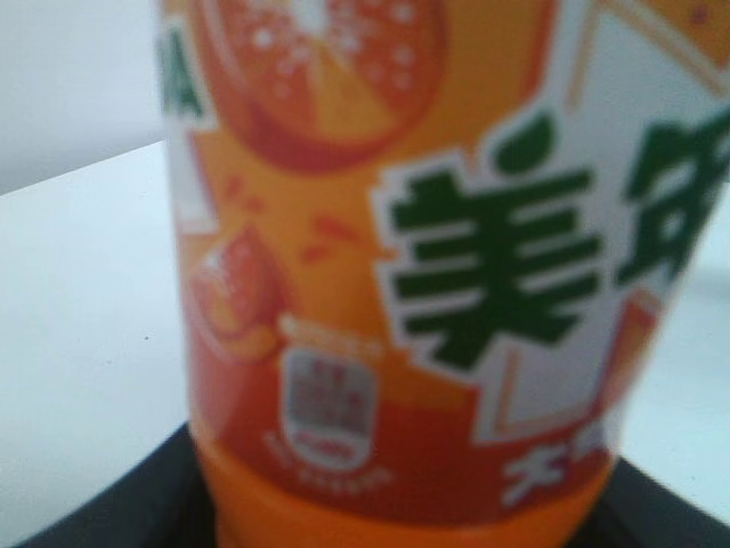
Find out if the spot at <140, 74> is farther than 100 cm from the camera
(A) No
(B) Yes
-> A
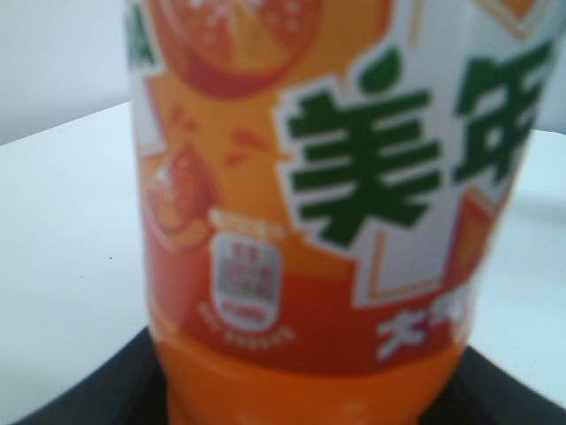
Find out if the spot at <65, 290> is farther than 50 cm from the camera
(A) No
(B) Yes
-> A
